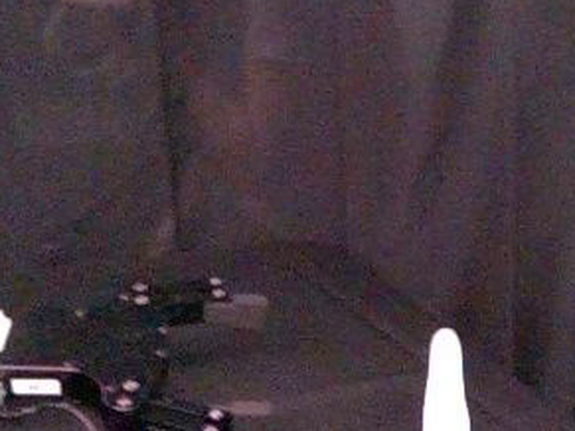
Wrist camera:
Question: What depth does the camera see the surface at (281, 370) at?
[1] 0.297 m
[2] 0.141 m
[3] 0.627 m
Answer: [3] 0.627 m

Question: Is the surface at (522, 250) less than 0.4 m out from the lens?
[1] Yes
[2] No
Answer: [2] No

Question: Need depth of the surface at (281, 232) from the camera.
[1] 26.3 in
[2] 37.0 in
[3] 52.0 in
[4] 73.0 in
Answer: [2] 37.0 in

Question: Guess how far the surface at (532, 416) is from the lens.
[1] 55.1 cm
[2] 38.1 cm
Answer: [1] 55.1 cm

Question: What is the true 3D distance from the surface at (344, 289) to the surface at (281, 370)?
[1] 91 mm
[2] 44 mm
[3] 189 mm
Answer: [3] 189 mm

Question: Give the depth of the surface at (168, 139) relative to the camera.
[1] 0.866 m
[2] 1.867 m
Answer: [1] 0.866 m

